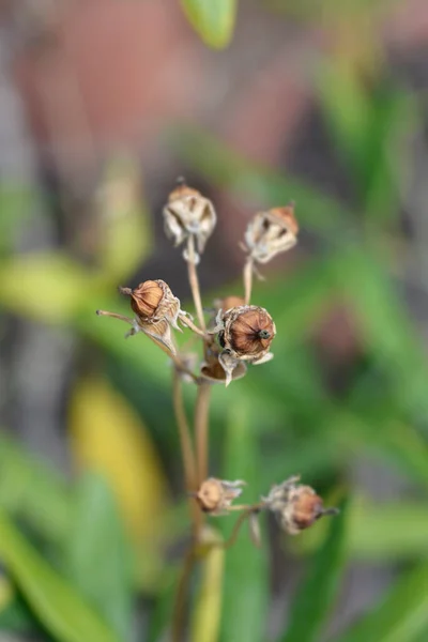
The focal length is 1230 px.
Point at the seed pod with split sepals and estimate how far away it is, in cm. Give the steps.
Location: (188, 217)
Edges: (180, 185), (196, 261)
Span in pixels = √((196 − 180)² + (261 − 185)²) = 78 px
Physical span ≈ 1.0 cm
Depth = focal length × physical span ÷ span in pixels = 1230 × 1.0 ÷ 78 = 15.8 cm
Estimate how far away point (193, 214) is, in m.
0.161
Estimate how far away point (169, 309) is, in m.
0.144
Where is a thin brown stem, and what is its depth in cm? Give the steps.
Location: (184, 433)
Edges: (174, 369), (193, 489)
Span in pixels = √((193 − 174)² + (489 − 369)²) = 121 px
Physical span ≈ 1.7 cm
Depth = focal length × physical span ÷ span in pixels = 1230 × 1.7 ÷ 121 = 17.3 cm
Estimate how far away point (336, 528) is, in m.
0.201
